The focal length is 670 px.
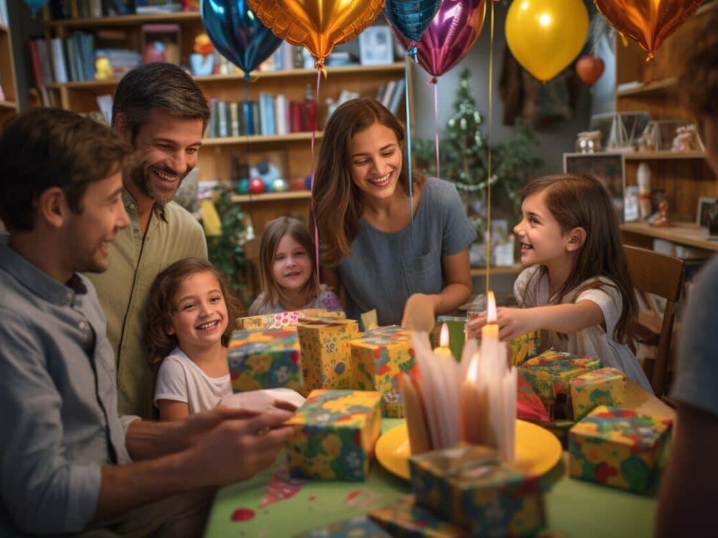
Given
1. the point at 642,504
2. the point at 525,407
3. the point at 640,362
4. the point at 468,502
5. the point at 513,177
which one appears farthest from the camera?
the point at 513,177

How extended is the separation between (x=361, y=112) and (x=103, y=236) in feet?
3.72

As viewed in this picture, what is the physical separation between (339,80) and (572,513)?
4527mm

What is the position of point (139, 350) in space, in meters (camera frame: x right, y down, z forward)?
(-0.59, 0.22, 1.79)

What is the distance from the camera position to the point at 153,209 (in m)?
1.85

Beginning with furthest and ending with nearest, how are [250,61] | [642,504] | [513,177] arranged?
[513,177] > [250,61] > [642,504]

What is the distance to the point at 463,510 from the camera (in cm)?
82

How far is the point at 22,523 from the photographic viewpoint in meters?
1.05

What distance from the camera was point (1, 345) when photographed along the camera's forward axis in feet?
3.43

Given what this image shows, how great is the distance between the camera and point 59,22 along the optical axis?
476 cm

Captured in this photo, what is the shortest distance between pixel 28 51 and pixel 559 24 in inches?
151

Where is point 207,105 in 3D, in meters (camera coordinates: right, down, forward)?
(-0.41, -0.44, 1.80)

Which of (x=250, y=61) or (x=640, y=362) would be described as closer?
(x=250, y=61)

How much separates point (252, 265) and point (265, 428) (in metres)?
3.64

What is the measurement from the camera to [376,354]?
4.42 ft

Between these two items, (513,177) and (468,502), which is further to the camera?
(513,177)

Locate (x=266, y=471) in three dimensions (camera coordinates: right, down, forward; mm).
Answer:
(-162, 354, 1171)

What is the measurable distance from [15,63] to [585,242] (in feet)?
14.6

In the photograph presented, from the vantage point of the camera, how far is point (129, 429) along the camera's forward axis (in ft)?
4.62

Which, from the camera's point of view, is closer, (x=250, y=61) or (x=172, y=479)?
(x=172, y=479)

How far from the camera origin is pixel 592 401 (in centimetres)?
127

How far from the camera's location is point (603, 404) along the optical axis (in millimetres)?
1270

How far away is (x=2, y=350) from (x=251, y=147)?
4.26 meters
